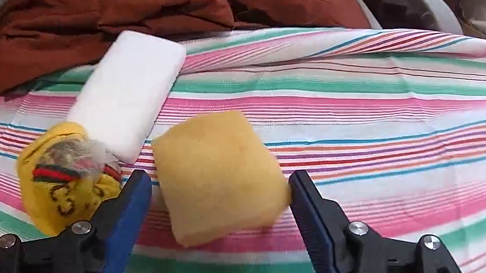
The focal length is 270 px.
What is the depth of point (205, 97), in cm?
20.3
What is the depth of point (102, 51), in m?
0.23
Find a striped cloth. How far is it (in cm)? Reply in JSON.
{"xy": [449, 136], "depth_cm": 15.0}
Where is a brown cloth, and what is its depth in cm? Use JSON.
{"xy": [49, 29], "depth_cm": 23.2}
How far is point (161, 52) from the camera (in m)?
0.20
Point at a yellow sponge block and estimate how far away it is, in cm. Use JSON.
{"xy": [221, 182], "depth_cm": 10.1}
